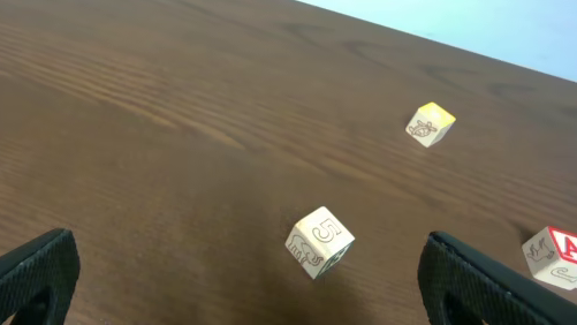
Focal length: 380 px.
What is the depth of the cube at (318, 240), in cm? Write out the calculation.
Actual span ≈ 3.8 cm
Opposite edges: (297, 260), (339, 222)
Span in pixels = √((339 - 297)² + (260 - 222)²) = 57 px
Distance = focal length × actual span / span in pixels = 380 × 3.8 / 57 = 25.3 cm
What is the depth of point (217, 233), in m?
0.26
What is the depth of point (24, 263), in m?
0.07
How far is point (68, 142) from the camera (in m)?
0.29
